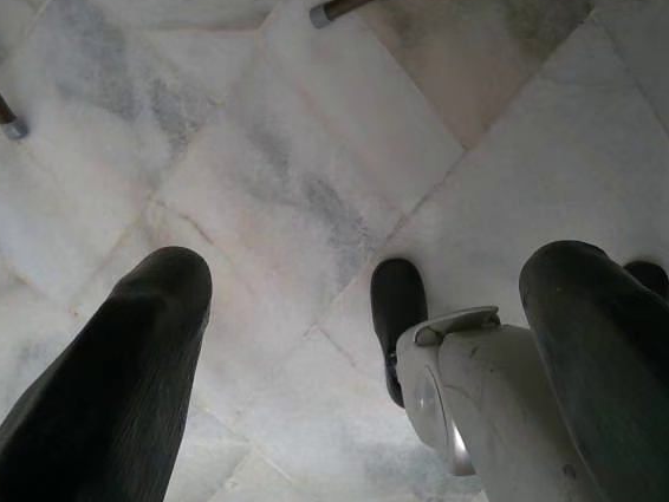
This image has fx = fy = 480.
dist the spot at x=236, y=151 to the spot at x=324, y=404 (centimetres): 35.0
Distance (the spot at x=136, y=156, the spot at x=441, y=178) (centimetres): 39.5
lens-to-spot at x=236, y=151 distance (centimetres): 61.6
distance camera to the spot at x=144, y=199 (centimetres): 62.6
